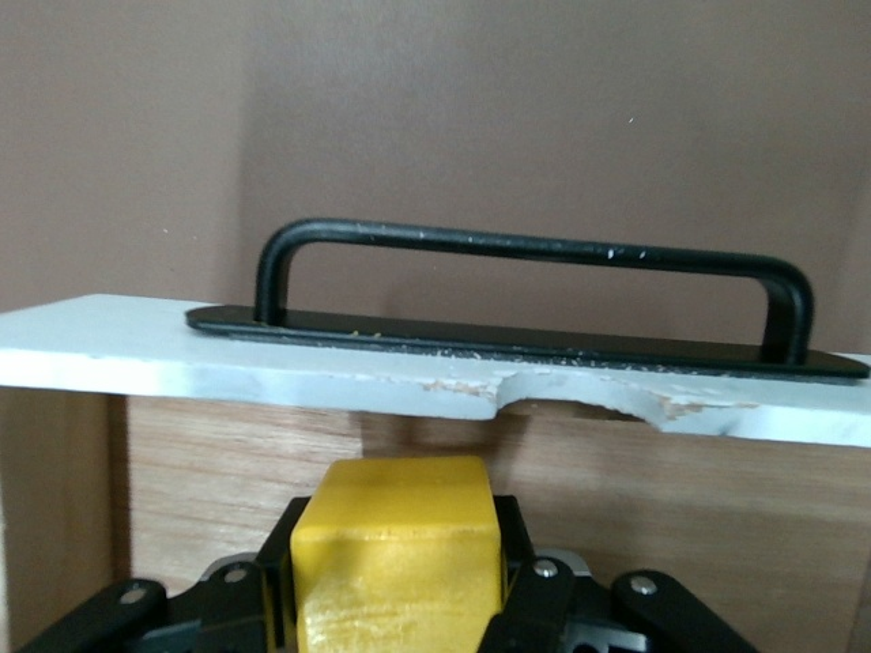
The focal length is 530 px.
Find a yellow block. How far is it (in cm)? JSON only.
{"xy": [398, 551], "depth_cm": 12.1}
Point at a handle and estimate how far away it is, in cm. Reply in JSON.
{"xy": [791, 295], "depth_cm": 15.5}
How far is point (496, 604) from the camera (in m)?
0.124
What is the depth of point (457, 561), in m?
0.122
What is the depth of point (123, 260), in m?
0.303
